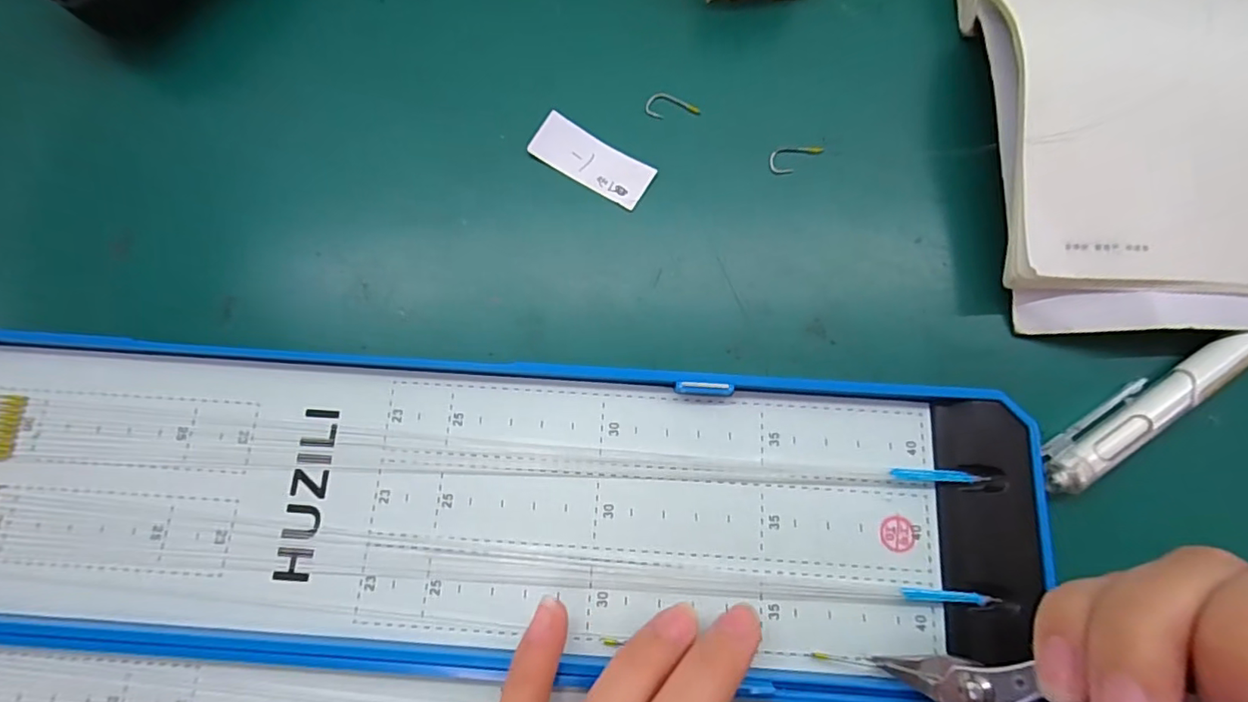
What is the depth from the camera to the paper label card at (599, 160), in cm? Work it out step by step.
Opposite edges: (537, 129), (645, 192)
Physical span parallel to the image plane ≈ 4.6 cm
Span in pixels = √((645 − 537)² + (192 − 129)²) = 125 px
Focal length ≈ 540 px
Depth = focal length × physical span ÷ span in pixels = 540 × 4.6 ÷ 125 = 19.9 cm
